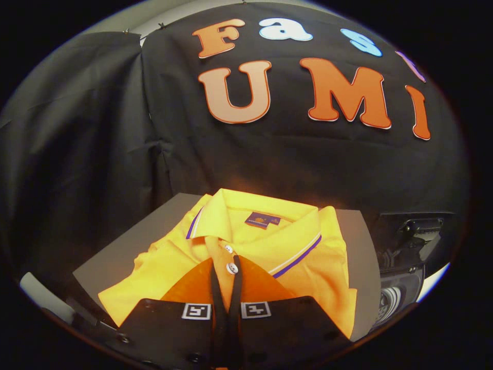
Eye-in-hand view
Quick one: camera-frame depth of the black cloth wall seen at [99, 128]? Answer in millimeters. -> Approx. 411 millimeters
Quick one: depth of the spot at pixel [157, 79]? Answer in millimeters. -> Approx. 554 millimeters
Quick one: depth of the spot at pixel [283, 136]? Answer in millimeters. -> Approx. 621 millimeters
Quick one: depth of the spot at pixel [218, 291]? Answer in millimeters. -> Approx. 83 millimeters
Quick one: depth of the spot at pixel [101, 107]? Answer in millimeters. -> Approx. 387 millimeters
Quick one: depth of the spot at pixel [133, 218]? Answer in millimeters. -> Approx. 630 millimeters
